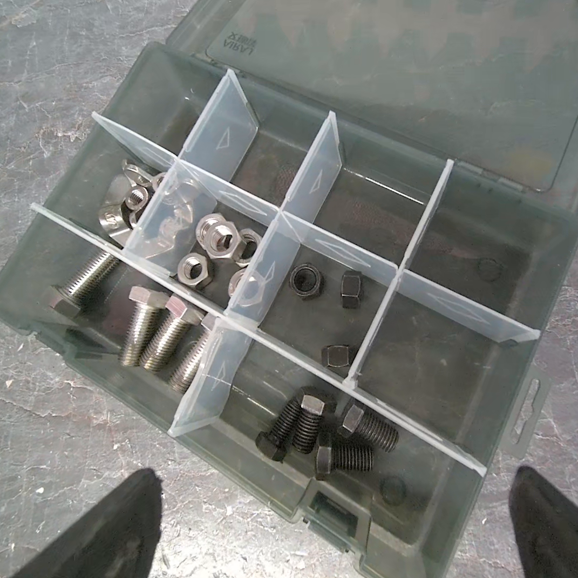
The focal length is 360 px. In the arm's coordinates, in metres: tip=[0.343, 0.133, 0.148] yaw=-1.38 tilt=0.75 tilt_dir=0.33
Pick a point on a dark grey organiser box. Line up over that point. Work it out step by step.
Dark grey organiser box: at (414, 538)
Spot straight below the gripper: (358, 439)
Gap right in the image ≈ 0.031 m
Gap up in the image ≈ -0.051 m
Image right, in the arm's axes = (cos(yaw), sin(yaw)) = (cos(-1.38), sin(-1.38)) = (0.190, -0.982)
Image up, in the arm's axes = (-sin(yaw), cos(yaw)) = (0.982, 0.190)
Move = gap right · image right + gap up · image up = 0.031 · (0.190, -0.982) + (-0.051) · (0.982, 0.190) = (-0.044, -0.040) m
Target = tip + move = (0.343, 0.133) + (-0.044, -0.040) = (0.299, 0.093) m
Length of the move = √((-0.044)² + (-0.040)²) = 0.059 m
Lined up already (within 0.02 m)? 0.059 ≥ 0.02, so no
